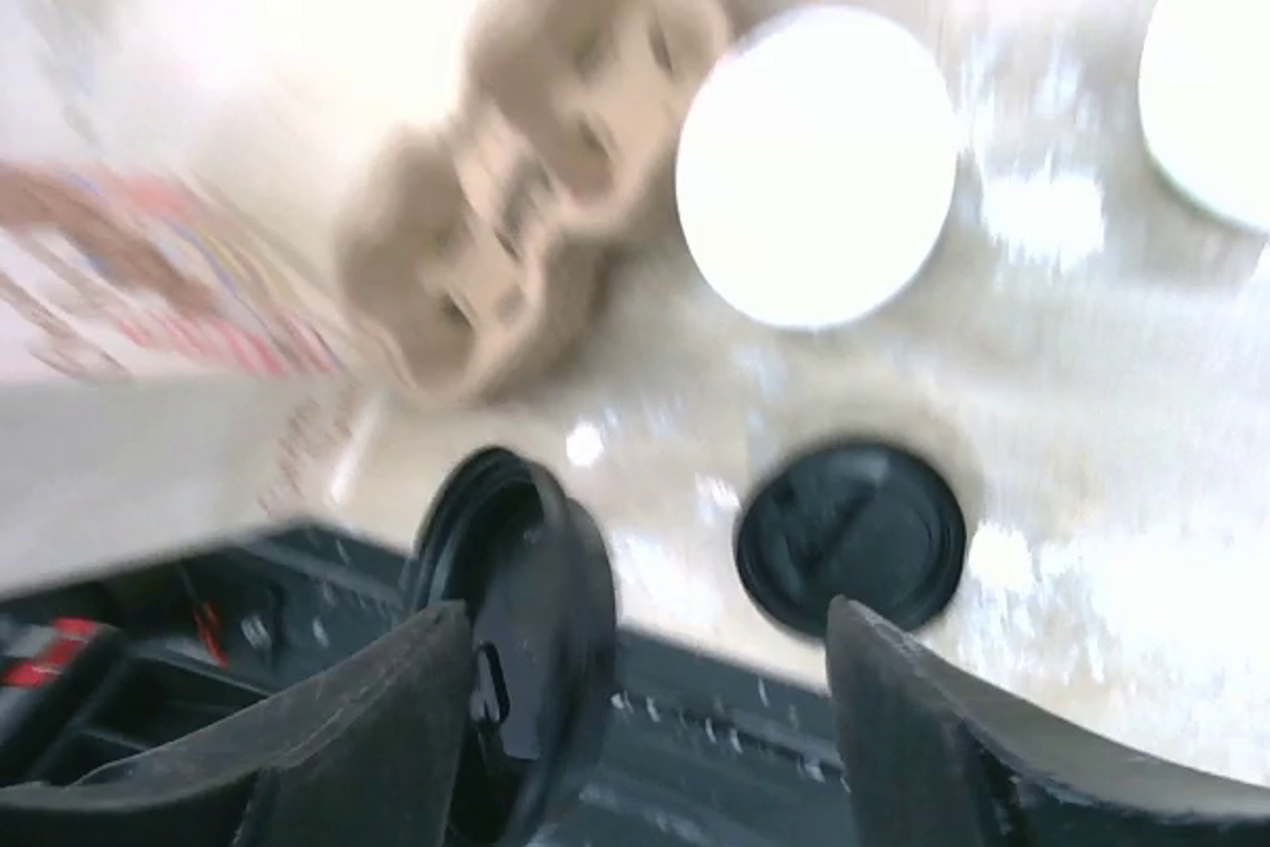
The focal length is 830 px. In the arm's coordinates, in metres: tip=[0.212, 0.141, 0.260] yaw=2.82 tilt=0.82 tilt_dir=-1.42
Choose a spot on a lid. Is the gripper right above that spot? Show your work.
Lid: at (856, 521)
Where the gripper would land: (880, 482)
Gap right in the picture ≈ -0.010 m
Gap up in the picture ≈ -0.017 m
Picture right, in the arm's axes = (cos(yaw), sin(yaw)) = (cos(2.82), sin(2.82)) = (-0.949, 0.316)
Picture up, in the arm's axes = (-sin(yaw), cos(yaw)) = (-0.316, -0.949)
Move = gap right × picture right + gap up × picture up = -0.010 × (-0.949, 0.316) + (-0.017) × (-0.316, -0.949) = (0.015, 0.013) m
New position = tip + move = (0.212, 0.141) + (0.015, 0.013) = (0.227, 0.154) m
Distance to move = √(0.015² + 0.013²) = 0.01985 m
Lined up (within 0.02 m)? 0.01985 < 0.02, so yes
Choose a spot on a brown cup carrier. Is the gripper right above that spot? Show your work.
Brown cup carrier: at (557, 190)
Where the gripper would land: (880, 482)
Gap right in the picture ≈ -0.125 m
Gap up in the picture ≈ 0.118 m
Picture right, in the arm's axes = (cos(yaw), sin(yaw)) = (cos(2.82), sin(2.82)) = (-0.949, 0.316)
Picture up, in the arm's axes = (-sin(yaw), cos(yaw)) = (-0.316, -0.949)
Move = gap right × picture right + gap up × picture up = -0.125 × (-0.949, 0.316) + 0.118 × (-0.316, -0.949) = (0.081, -0.151) m
New position = tip + move = (0.212, 0.141) + (0.081, -0.151) = (0.293, -0.010) m
Distance to move = √(0.081² + (-0.151)²) = 0.171 m
Lined up (within 0.02 m)? 0.171 ≥ 0.02, so no
